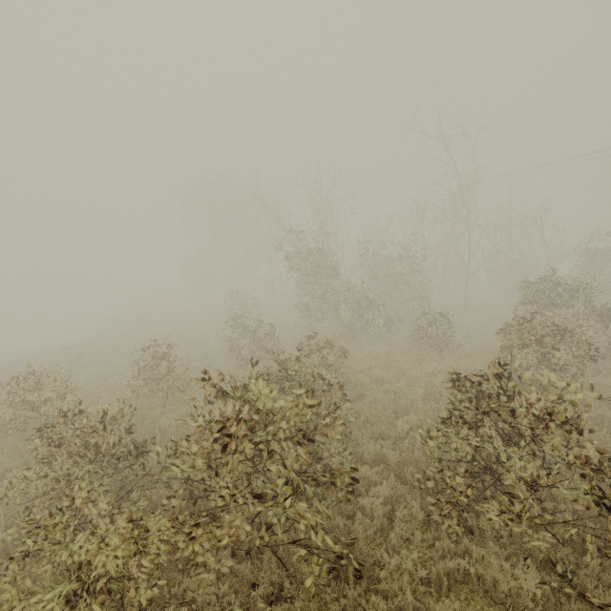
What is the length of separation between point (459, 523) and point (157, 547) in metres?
4.76

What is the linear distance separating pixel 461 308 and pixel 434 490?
20613 mm

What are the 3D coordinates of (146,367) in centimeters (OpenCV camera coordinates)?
(-554, 215, 1065)

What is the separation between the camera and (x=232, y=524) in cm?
405

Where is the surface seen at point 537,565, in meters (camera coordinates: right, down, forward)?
(3.53, 3.95, 4.64)

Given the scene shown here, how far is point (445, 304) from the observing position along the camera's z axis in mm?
25094

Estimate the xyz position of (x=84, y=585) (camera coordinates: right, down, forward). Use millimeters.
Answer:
(-2456, 3113, 3395)

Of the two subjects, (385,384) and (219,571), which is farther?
(385,384)

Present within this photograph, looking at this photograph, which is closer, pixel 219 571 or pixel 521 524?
pixel 521 524

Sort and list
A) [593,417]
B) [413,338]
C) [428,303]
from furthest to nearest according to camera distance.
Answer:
[428,303]
[413,338]
[593,417]

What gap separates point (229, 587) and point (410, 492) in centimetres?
330

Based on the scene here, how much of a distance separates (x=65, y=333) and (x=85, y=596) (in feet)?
91.6

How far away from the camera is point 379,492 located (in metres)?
5.91

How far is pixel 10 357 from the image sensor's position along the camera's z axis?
18.5m

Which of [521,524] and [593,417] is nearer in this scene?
[521,524]

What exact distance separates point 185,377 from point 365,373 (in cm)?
654

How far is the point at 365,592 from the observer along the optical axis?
4410 mm

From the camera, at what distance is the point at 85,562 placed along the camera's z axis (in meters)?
3.41

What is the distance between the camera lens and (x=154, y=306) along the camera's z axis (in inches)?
1336

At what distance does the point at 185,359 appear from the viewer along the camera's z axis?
451 inches

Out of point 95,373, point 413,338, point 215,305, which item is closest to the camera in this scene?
point 95,373
